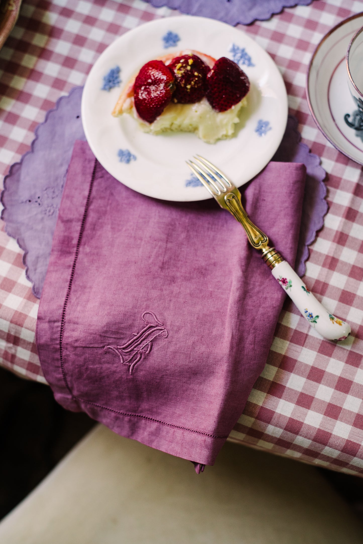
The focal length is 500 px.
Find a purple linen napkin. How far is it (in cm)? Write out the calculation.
Pixel: (162, 305)
Endpoints: (128, 435), (189, 202)
Span in pixels = sqrt((189 - 128)**2 + (435 - 202)**2) = 241 px
Actual span ~ 19.8 cm
Distance = focal length * actual span / span in pixels = 500 * 19.8 / 241 = 41.1 cm
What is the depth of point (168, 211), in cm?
42.9
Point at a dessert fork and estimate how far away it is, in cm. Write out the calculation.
Pixel: (270, 253)
Endpoints: (195, 156), (338, 339)
Span in pixels = sqrt((338 - 195)**2 + (339 - 156)**2) = 232 px
Actual span ~ 19.1 cm
Distance = focal length * actual span / span in pixels = 500 * 19.1 / 232 = 41.2 cm
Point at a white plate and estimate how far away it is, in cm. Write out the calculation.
Pixel: (178, 148)
Endpoints: (83, 126), (286, 94)
Span in pixels = sqrt((286 - 83)**2 + (126 - 94)**2) = 206 px
Actual span ~ 18.1 cm
Distance = focal length * actual span / span in pixels = 500 * 18.1 / 206 = 43.9 cm
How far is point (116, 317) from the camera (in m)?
0.401
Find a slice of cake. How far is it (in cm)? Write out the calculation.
Pixel: (186, 95)
Endpoints: (118, 98), (246, 94)
Span in pixels = sqrt((246 - 118)**2 + (98 - 94)**2) = 128 px
Actual span ~ 10.9 cm
Distance = focal length * actual span / span in pixels = 500 * 10.9 / 128 = 42.6 cm
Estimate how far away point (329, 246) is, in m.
0.439
